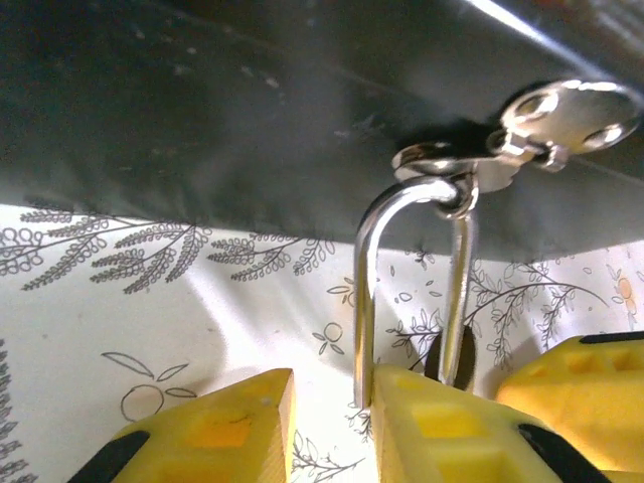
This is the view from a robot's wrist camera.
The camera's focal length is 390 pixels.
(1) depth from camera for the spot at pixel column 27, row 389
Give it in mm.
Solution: 77 mm
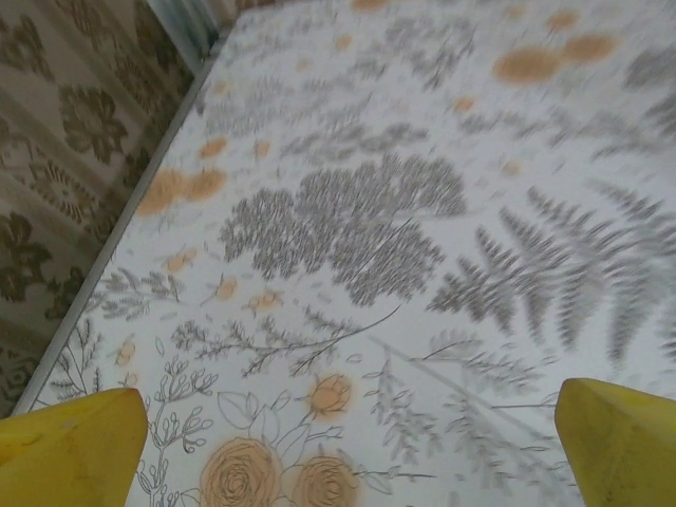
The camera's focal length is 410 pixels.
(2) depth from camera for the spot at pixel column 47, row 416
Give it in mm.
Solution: 77 mm
